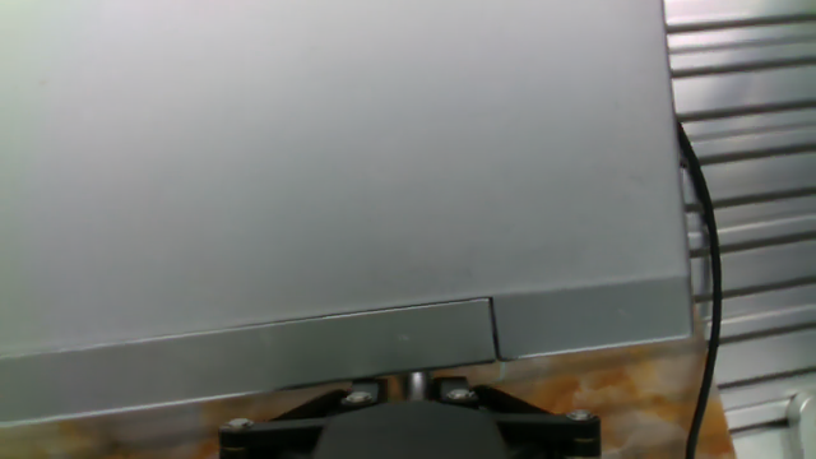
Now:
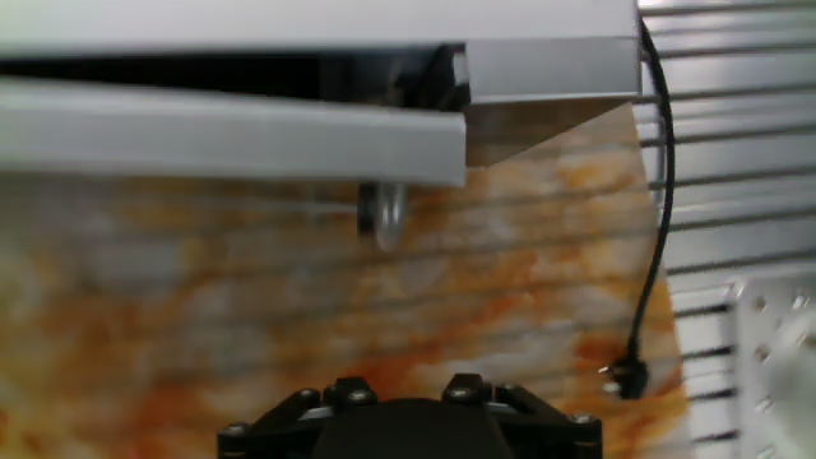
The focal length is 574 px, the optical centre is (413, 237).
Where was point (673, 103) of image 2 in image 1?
[716, 206]
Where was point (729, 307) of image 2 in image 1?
[791, 422]
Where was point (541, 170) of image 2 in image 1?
hidden
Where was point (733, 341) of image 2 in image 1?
[796, 458]
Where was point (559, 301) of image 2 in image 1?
[605, 428]
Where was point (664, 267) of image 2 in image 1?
[717, 383]
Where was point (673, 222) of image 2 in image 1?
[724, 334]
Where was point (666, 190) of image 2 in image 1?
[714, 301]
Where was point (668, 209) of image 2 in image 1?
[717, 323]
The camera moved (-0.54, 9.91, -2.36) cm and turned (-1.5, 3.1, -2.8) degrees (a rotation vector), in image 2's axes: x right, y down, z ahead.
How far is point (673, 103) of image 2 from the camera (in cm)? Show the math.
Match in image 1: (716, 206)
Lens distortion: small
Corrected for the turn = (716, 206) rotated by (1.5, -3.1, 2.8) degrees = (679, 206)
Shift in y = 206 - 103 = 103 px
Pixels from centre = 206 - 237 = -31 px
Depth = (focal length × move down - pixels from centre × move ahead) / shift = (574 × 9.91 - (-31) × (-2.36)) / 103 = (5688.34 - 73.16) / 103 = 5615.18 / 103 = 54.5 cm
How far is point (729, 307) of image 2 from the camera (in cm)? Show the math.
Match in image 1: (791, 422)
Lens distortion: small
Corrected for the turn = (791, 422) rotated by (1.5, -3.1, 2.8) degrees = (737, 417)
Shift in y = 417 - 307 = 110 px
Pixels from centre = 417 - 237 = 180 px
Depth = (focal length × move down - pixels from centre × move ahead) / shift = (574 × 9.91 - 180 × (-2.36)) / 110 = (5688.34 - (-424.8)) / 110 = 6113.14 / 110 = 55.6 cm
